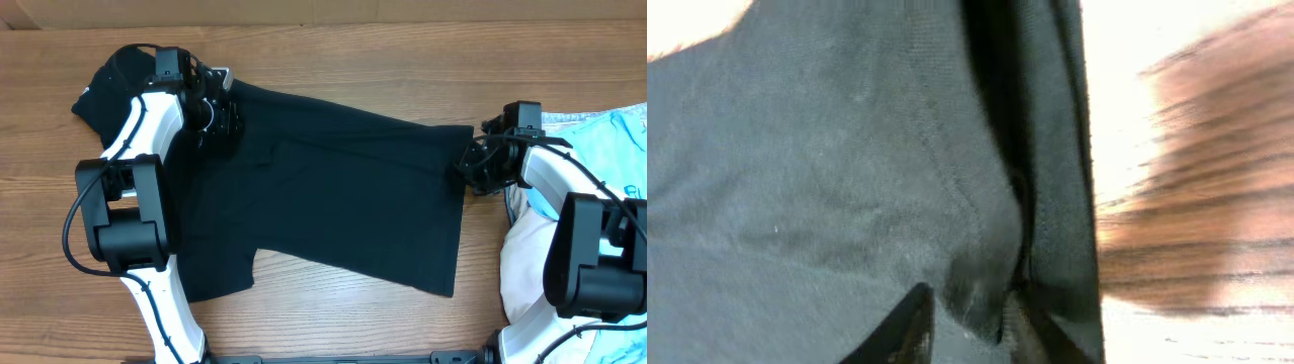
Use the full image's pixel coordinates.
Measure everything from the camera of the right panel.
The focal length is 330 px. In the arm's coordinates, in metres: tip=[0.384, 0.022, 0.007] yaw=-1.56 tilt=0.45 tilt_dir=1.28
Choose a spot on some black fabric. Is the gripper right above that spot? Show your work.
Black fabric: at (849, 182)
Where the gripper would land: (985, 276)
Offset right in the picture ≈ -0.056 m
Offset up in the picture ≈ 0.025 m
Picture right, in the arm's axes = (cos(yaw), sin(yaw)) = (cos(-1.56), sin(-1.56)) = (0.011, -1.000)
Picture up, in the arm's axes = (-sin(yaw), cos(yaw)) = (1.000, 0.011)
Move = offset right × picture right + offset up × picture up = -0.056 × (0.011, -1.000) + 0.025 × (1.000, 0.011) = (0.024, 0.056) m
Target = tip + move = (0.384, 0.022) + (0.024, 0.056) = (0.408, 0.078) m
Length of the move = √(0.024² + 0.056²) = 0.061 m
Lined up (within 0.02 m)? 0.061 ≥ 0.02, so no
